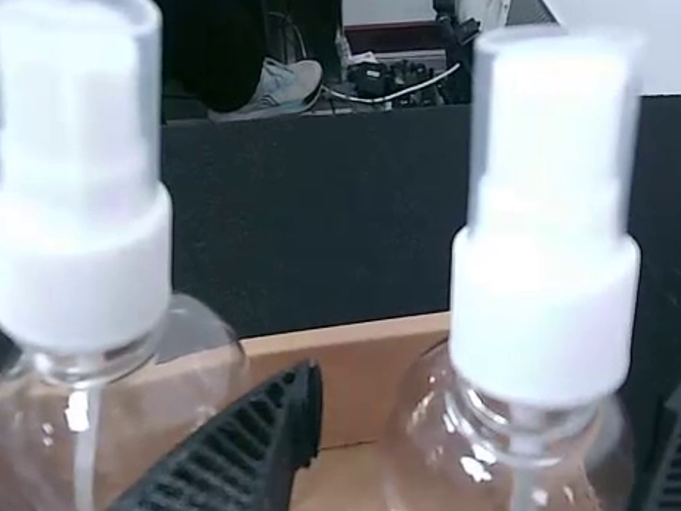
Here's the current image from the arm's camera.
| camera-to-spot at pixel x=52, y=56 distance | 0.081 m |
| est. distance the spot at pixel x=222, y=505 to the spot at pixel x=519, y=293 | 0.050 m |
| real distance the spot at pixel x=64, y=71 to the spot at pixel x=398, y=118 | 0.238 m |
